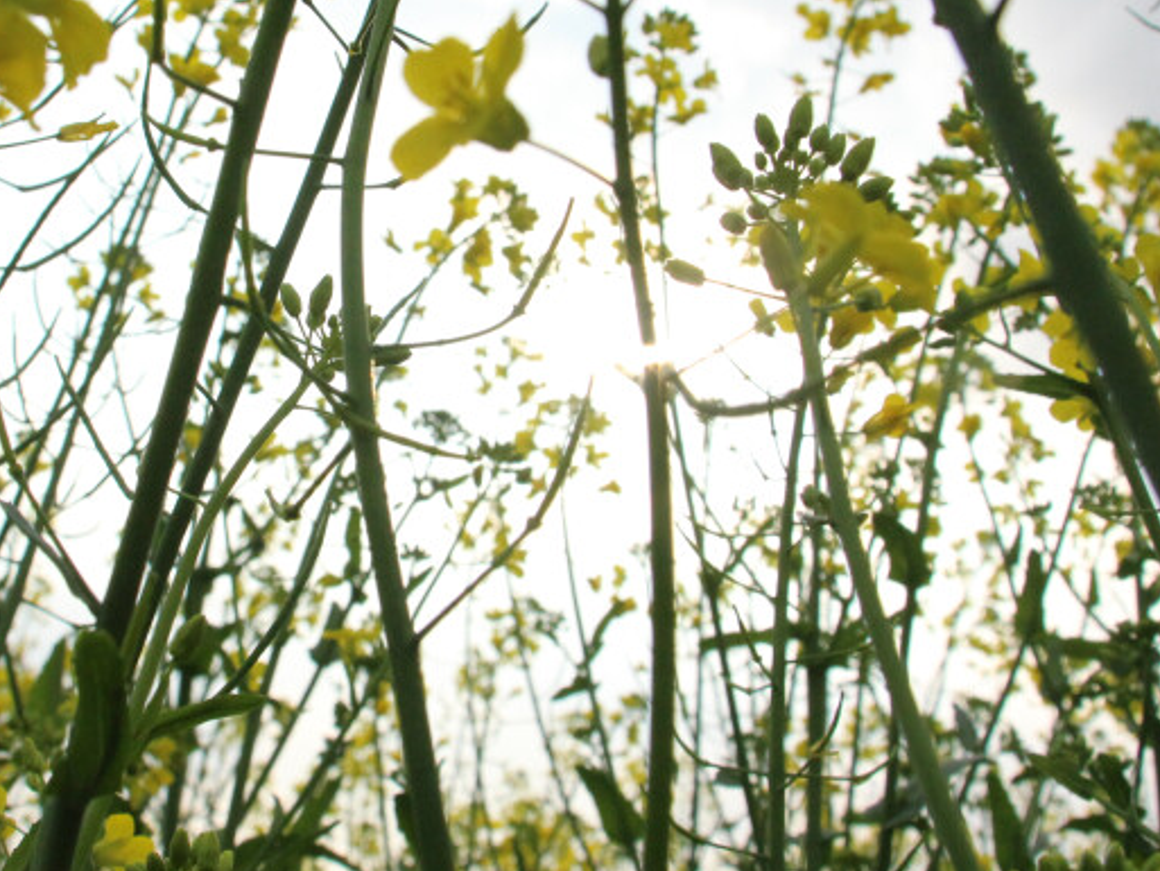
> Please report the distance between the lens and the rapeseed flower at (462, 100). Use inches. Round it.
about 8 inches
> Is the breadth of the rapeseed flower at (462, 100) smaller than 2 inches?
yes
